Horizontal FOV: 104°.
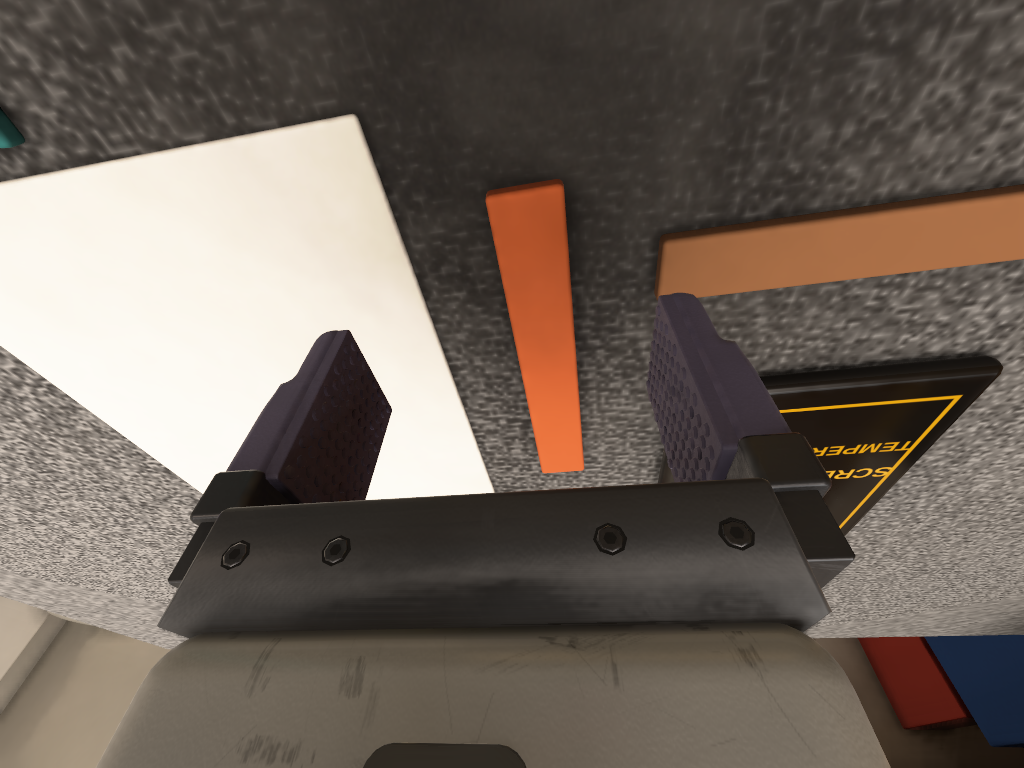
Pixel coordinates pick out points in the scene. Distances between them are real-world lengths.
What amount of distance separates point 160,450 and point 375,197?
243 millimetres

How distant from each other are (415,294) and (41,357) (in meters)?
0.204

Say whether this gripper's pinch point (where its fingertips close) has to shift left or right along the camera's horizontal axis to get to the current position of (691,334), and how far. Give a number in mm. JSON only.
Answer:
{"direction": "right", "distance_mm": 45}

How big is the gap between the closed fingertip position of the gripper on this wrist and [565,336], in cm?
6.2

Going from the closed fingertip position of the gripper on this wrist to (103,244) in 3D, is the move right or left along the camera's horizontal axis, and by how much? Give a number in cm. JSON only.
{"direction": "left", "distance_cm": 16.3}

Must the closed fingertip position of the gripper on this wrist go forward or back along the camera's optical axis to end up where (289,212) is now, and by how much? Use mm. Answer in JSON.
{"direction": "forward", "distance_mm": 21}

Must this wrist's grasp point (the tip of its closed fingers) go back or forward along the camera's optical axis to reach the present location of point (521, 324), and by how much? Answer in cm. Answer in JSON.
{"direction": "forward", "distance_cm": 5.0}

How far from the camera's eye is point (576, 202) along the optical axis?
5.92 inches

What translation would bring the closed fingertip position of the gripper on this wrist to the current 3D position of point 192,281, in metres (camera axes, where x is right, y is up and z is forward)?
(-0.136, 0.036, 0.043)

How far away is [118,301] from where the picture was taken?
18.2cm

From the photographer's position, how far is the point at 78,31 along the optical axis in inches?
4.67

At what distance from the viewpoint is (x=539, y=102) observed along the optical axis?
129 millimetres

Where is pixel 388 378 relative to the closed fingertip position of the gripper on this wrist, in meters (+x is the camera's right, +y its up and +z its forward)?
(-0.064, -0.005, 0.083)

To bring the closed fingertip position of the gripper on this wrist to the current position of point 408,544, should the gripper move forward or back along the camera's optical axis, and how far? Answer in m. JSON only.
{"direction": "back", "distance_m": 0.067}

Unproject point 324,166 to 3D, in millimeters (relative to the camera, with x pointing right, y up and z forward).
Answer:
(-65, 76, 141)

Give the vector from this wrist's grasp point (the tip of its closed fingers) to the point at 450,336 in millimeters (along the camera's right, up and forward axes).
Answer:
(-28, 15, 66)

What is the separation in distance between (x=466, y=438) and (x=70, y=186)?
198 mm

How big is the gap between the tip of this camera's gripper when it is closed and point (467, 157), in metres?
0.073

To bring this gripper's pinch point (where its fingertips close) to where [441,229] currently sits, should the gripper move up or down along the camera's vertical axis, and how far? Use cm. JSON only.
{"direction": "up", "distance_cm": 5.3}

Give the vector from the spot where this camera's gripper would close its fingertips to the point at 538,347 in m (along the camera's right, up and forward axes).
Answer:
(0.014, 0.009, 0.059)
